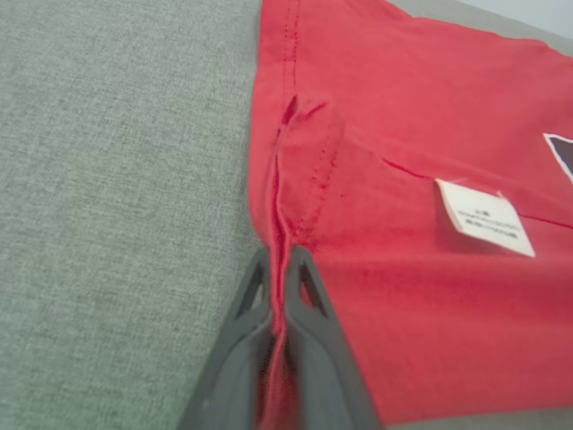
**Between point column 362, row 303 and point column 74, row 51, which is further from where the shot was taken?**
point column 74, row 51

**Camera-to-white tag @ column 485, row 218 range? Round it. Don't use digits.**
fifteen centimetres

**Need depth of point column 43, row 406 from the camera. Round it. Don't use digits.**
nine centimetres

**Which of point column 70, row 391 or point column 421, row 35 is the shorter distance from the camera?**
point column 70, row 391

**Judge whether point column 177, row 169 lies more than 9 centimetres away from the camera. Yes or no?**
yes

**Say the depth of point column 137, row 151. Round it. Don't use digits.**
fourteen centimetres

